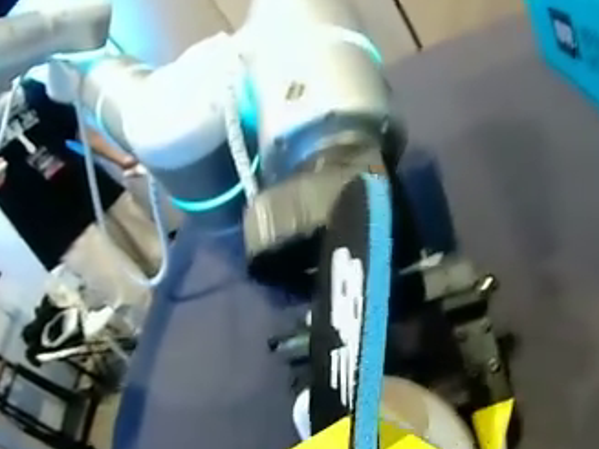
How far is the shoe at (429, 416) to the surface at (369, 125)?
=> ~16.1 centimetres
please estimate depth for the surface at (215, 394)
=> 34.1 centimetres.
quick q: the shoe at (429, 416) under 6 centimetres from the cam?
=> nope
